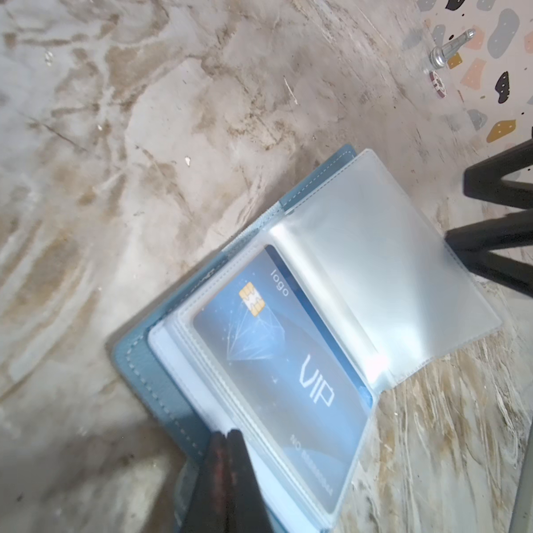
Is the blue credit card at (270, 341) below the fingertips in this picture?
no
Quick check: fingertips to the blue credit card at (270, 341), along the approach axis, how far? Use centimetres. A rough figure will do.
3
